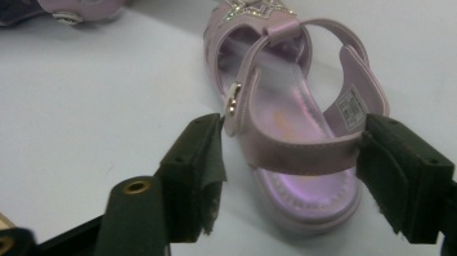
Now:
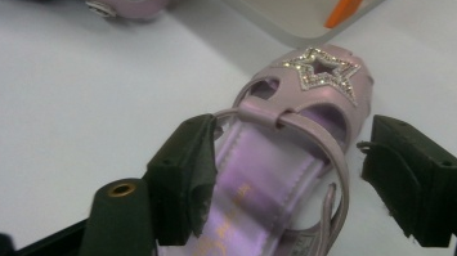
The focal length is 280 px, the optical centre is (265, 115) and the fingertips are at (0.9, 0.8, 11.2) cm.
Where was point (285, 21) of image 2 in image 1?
out of view
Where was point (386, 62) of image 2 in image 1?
[331, 0]
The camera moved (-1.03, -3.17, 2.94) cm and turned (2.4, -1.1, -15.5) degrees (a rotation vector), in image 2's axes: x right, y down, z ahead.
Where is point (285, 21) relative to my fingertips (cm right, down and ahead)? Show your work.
Match in image 1: out of view, so can't triangulate
Depth by eye ≈ 23.3 cm
Right of the camera = (x - centre x) * depth / focal length = (285 - 265) * 23.3 / 280 = 1.7 cm
Down from the camera = (y - centre y) * depth / focal length = (21 - 115) * 23.3 / 280 = -7.8 cm
Offset = (right, down, depth) - fingertips = (1.7, -7.8, 23.3) - (0.9, 0.8, 11.2) = (0.8, -8.6, 12.1) cm
If I closed now, would that point be between the fingertips? no
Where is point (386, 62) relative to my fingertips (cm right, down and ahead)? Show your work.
Match in image 1: (331, 0)
Lens distortion: small
With the camera's turn undone = (331, 0) rotated by (-2.4, 1.1, 15.5) degrees = (362, 35)
Shift in y = 35 - 62 = -27 px
Pixels from centre = 35 - 115 = -80 px
Depth = (focal length * move down - pixels from centre * move ahead) / shift = (280 * (-3.17) - (-80) * 2.94) / (-27) = (-887.6 - (-235.2)) / (-27) = -652.4 / (-27) = 24.2 cm
Right of the camera = (x - centre x) * depth / focal length = (386 - 265) * 24.2 / 280 = 10.5 cm
Down from the camera = (y - centre y) * depth / focal length = (62 - 115) * 24.2 / 280 = -4.6 cm
Offset = (right, down, depth) - fingertips = (10.5, -4.6, 24.2) - (0.9, 0.8, 11.2) = (9.6, -5.4, 13.0) cm
If I closed now, would that point be between the fingertips? no
